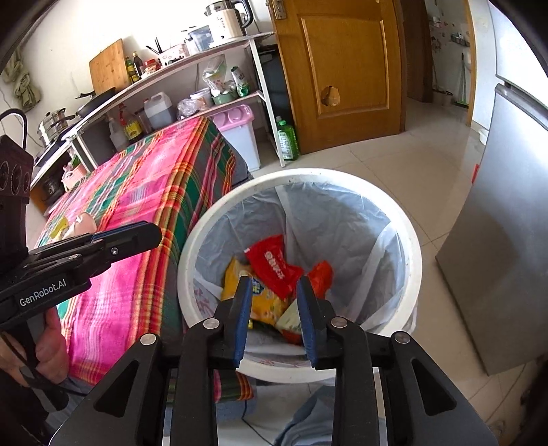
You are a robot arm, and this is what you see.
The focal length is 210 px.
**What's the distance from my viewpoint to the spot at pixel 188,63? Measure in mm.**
712 mm

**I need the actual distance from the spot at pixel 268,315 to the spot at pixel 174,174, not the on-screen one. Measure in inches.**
9.1 in

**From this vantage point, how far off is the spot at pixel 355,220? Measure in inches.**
10.2 in

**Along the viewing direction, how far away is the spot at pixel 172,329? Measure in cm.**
14.5 cm

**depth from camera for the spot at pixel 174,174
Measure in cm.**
26.0 cm

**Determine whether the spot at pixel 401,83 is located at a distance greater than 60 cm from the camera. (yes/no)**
Yes

